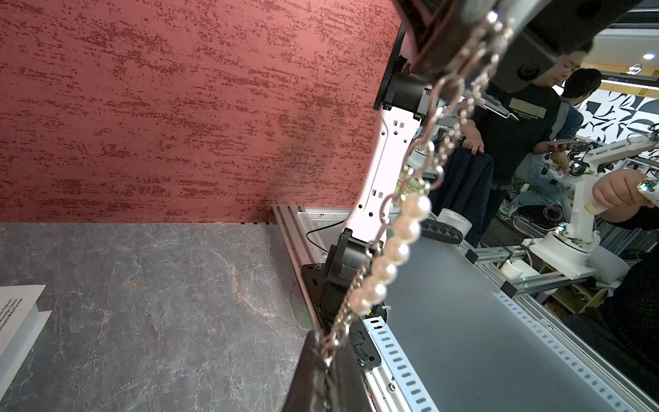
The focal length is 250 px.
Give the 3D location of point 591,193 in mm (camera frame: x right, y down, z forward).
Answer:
(806, -36, 790)

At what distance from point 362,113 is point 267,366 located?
0.530 m

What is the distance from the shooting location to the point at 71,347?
0.977ft

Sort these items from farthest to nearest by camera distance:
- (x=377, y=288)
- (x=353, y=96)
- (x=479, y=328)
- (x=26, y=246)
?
(x=353, y=96)
(x=479, y=328)
(x=26, y=246)
(x=377, y=288)

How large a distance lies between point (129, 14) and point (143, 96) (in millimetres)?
115

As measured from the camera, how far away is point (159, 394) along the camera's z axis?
0.287m

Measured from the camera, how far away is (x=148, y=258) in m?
0.427

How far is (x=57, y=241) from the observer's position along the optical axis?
15.92 inches

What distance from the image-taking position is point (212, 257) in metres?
0.469

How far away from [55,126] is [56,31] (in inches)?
5.57

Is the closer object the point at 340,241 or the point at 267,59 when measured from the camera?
the point at 340,241

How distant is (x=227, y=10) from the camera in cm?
42.9

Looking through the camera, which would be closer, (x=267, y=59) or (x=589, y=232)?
(x=267, y=59)

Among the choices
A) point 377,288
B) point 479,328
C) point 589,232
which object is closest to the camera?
point 377,288

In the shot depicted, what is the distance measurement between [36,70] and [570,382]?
3.324 feet

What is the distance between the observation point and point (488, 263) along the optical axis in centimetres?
72.2

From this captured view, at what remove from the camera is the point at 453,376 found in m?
0.410

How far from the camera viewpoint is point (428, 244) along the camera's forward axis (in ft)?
2.379

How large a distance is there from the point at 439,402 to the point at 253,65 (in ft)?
2.006

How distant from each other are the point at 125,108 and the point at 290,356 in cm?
48.2

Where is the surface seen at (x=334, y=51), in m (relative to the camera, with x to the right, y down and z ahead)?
(0.011, -0.308, 0.531)

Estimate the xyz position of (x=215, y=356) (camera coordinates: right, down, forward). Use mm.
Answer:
(-149, 183, 336)

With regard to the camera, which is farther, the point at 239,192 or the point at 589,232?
the point at 589,232
